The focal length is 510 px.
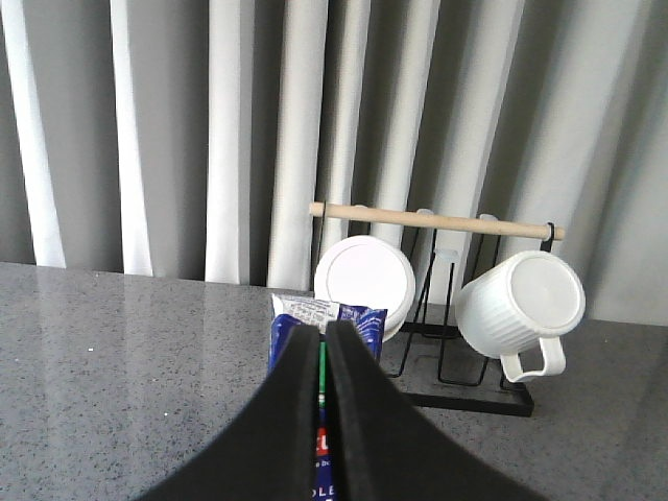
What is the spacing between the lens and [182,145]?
63.1cm

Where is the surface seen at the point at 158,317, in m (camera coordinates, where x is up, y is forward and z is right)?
(-0.104, 0.594, -0.204)

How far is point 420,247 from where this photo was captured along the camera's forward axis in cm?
66.7

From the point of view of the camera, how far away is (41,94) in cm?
58.2

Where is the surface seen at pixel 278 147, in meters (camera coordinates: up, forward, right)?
(0.094, 0.600, -0.066)

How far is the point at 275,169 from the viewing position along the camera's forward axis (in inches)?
24.61

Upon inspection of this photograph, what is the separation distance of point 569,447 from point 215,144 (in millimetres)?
484

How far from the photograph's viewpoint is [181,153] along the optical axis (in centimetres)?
63.4

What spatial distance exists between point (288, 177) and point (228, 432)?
542 mm

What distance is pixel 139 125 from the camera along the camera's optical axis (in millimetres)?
591

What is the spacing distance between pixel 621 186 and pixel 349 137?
1.199ft

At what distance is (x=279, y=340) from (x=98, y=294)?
17.94 inches

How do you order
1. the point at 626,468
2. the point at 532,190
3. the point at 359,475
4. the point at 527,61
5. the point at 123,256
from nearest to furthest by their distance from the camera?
the point at 359,475 < the point at 626,468 < the point at 527,61 < the point at 532,190 < the point at 123,256

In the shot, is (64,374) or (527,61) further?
(527,61)

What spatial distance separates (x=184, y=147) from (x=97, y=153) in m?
0.112

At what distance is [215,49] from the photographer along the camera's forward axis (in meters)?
0.565

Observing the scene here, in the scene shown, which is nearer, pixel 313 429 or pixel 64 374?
pixel 313 429

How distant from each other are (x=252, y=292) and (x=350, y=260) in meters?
0.263

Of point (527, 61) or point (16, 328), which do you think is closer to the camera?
point (16, 328)

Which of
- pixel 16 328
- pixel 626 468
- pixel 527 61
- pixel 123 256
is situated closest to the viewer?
pixel 626 468

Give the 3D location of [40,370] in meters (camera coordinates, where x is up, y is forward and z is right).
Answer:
(-0.137, 0.495, -0.282)

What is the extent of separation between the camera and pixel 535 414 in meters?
0.515

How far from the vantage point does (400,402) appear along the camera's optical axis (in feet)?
0.259
